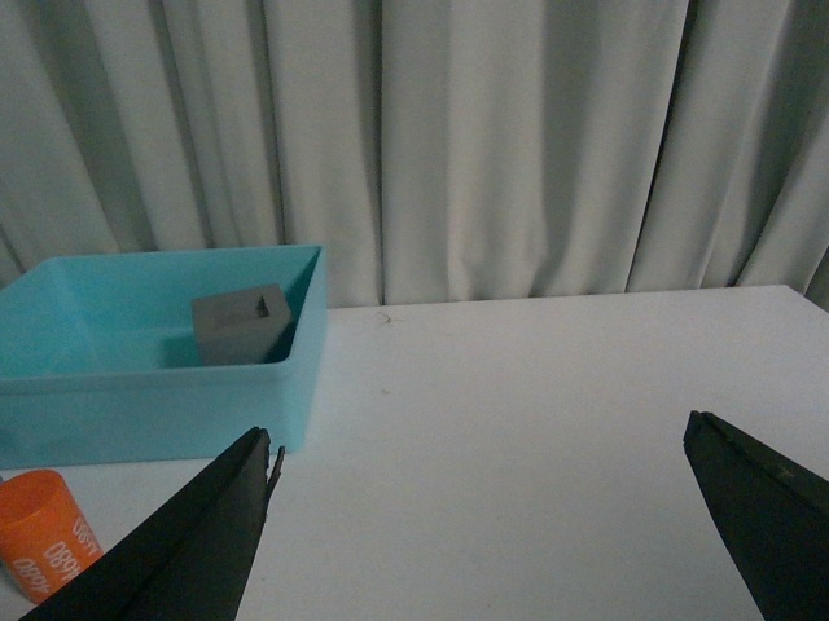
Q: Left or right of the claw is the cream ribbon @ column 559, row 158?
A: no cream ribbon in this image
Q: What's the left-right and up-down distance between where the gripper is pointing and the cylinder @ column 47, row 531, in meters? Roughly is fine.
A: left by 0.24, down by 0.20
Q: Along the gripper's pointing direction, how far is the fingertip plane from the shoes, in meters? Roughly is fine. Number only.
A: no shoes visible
